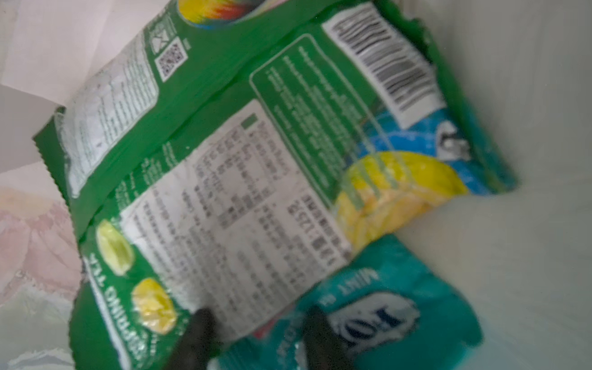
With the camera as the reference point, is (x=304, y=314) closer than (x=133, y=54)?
Yes

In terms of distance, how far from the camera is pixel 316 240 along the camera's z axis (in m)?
0.09

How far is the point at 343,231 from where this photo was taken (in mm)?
88

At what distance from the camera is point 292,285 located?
3.72 inches

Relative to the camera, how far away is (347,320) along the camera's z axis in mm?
94

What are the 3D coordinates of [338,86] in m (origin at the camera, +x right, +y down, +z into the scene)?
(0.012, -0.027, 0.087)

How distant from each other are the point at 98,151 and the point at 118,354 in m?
0.07

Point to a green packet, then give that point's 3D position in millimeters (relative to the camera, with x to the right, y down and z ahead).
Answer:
[239,145], at (-19, -12, 97)

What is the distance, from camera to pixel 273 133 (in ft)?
0.31

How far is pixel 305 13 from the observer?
9.2 cm

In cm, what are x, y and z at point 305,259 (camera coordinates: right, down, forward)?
(0.2, 1.9, 9.1)

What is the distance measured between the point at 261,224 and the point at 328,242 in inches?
0.84

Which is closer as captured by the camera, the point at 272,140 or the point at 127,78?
the point at 272,140

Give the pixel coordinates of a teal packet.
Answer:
[388,327]

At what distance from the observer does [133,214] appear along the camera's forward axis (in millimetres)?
105

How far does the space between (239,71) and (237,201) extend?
4.1 centimetres

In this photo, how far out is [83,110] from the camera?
12.2 cm

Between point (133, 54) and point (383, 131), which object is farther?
point (133, 54)
